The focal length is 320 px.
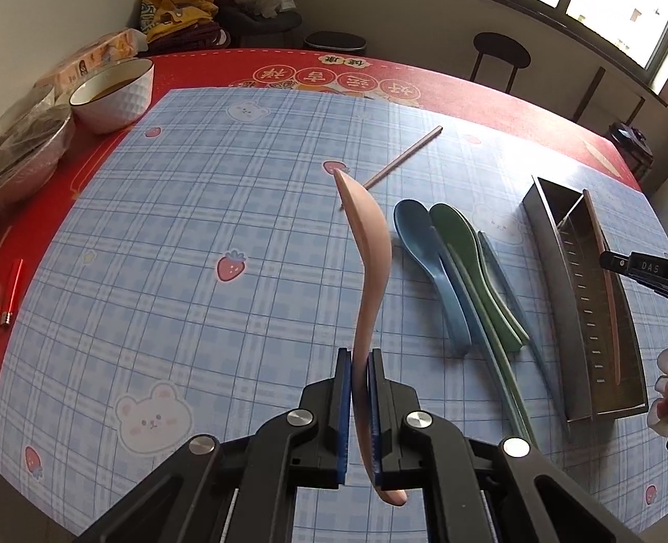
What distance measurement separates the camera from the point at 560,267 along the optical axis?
0.813 feet

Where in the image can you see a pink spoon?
(369, 263)

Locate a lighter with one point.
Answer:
(12, 291)

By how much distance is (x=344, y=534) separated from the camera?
6.12 inches

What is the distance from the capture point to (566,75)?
3.078 feet

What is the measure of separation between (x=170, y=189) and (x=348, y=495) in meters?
0.324

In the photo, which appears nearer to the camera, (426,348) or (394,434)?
(394,434)

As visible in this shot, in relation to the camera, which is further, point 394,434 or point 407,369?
point 407,369

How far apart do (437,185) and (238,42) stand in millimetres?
972

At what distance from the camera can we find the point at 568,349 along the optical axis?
22.0 centimetres

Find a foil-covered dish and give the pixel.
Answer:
(20, 154)

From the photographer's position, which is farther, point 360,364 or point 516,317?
point 516,317

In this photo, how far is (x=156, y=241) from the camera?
0.265 metres

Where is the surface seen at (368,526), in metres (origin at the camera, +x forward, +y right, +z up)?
(0.159, 0.019, -0.168)

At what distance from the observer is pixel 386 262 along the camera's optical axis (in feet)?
0.385

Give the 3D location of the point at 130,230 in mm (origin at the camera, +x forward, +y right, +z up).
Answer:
(269, -204, 41)

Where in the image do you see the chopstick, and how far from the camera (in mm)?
(610, 300), 240 mm

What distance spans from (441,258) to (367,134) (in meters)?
0.205

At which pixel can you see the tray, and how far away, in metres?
(551, 263), 0.267 metres

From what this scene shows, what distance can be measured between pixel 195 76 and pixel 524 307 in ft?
2.030

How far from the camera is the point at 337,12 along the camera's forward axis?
939mm

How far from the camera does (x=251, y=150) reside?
341 mm
